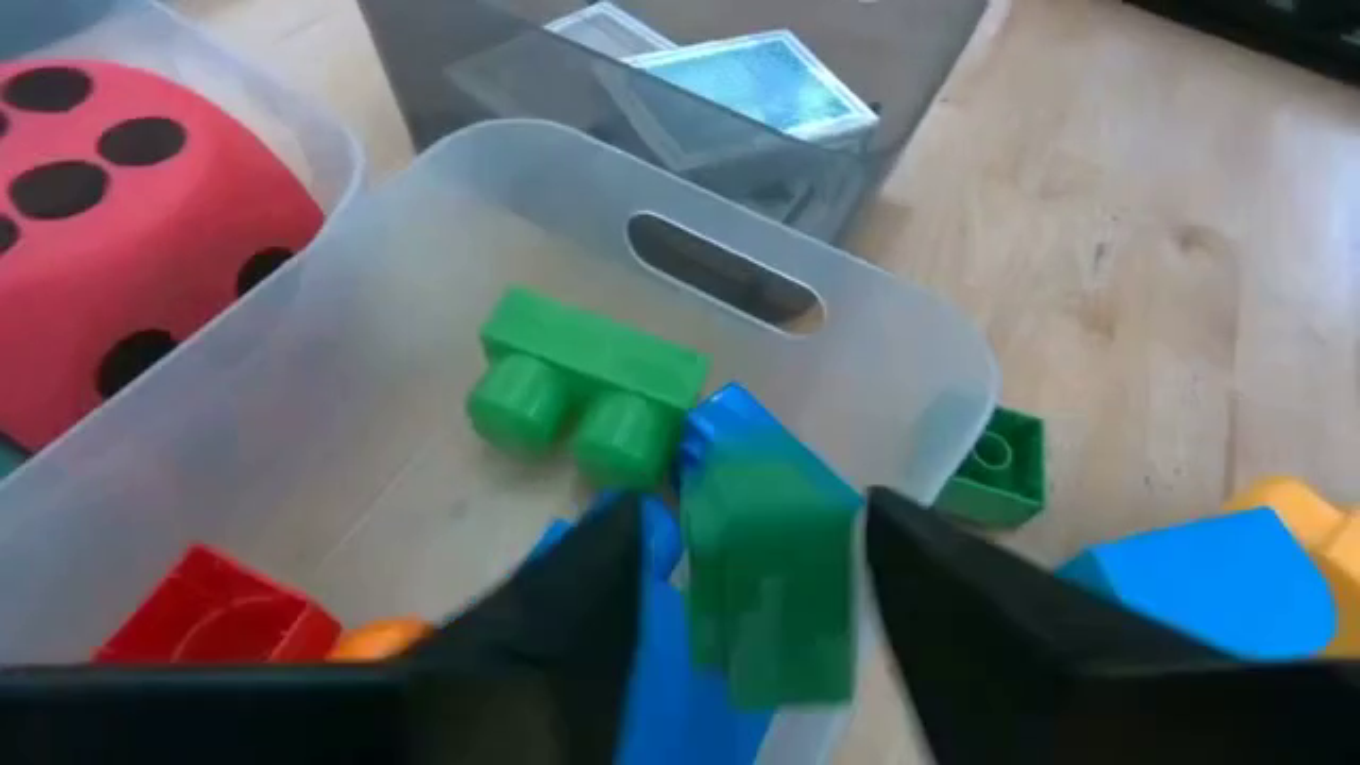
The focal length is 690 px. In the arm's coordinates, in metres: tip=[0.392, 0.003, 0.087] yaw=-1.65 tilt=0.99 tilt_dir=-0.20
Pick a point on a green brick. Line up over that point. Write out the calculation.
Green brick: pixel (770, 574)
Where the gripper would land: (749, 509)
Gap right in the picture: about 0.000 m
Gap up in the picture: about -0.014 m
Picture right, in the arm's axes = (cos(yaw), sin(yaw)) = (cos(-1.65), sin(-1.65)) = (-0.079, -0.997)
Picture up, in the arm's axes = (-sin(yaw), cos(yaw)) = (0.997, -0.079)
Move = gap right * picture right + gap up * picture up = 0.000 * (-0.079, -0.997) + (-0.014) * (0.997, -0.079) = (-0.014, 0.001) m
Goal = tip + move = (0.392, 0.003) + (-0.014, 0.001) = (0.378, 0.004) m
Distance to move = sqrt((-0.014)^2 + 0.001^2) = 0.014 m
Lined up already (within 0.02 m)? 0.014 < 0.02, so yes
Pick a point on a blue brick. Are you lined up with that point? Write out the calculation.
Blue brick: pixel (742, 426)
Where the gripper would land: (749, 509)
Gap right in the picture: about 0.015 m
Gap up in the picture: about 0.051 m
Picture right, in the arm's axes = (cos(yaw), sin(yaw)) = (cos(-1.65), sin(-1.65)) = (-0.079, -0.997)
Picture up, in the arm's axes = (-sin(yaw), cos(yaw)) = (0.997, -0.079)
Move = gap right * picture right + gap up * picture up = 0.015 * (-0.079, -0.997) + 0.051 * (0.997, -0.079) = (0.050, -0.019) m
Goal = tip + move = (0.392, 0.003) + (0.050, -0.019) = (0.442, -0.016) m
Distance to move = sqrt(0.050^2 + (-0.019)^2) = 0.053 m
Lined up (within 0.02 m)? 0.053 >= 0.02, so no
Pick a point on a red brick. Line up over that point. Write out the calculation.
Red brick: pixel (213, 606)
Where the gripper would land: (749, 509)
Gap right in the picture: about -0.101 m
Gap up in the picture: about -0.001 m
Picture right, in the arm's axes = (cos(yaw), sin(yaw)) = (cos(-1.65), sin(-1.65)) = (-0.079, -0.997)
Picture up, in the arm's axes = (-sin(yaw), cos(yaw)) = (0.997, -0.079)
Move = gap right * picture right + gap up * picture up = -0.101 * (-0.079, -0.997) + (-0.001) * (0.997, -0.079) = (0.007, 0.101) m
Goal = tip + move = (0.392, 0.003) + (0.007, 0.101) = (0.399, 0.104) m
Distance to move = sqrt(0.007^2 + 0.101^2) = 0.101 m
Lined up already (within 0.02 m)? 0.101 >= 0.02, so no
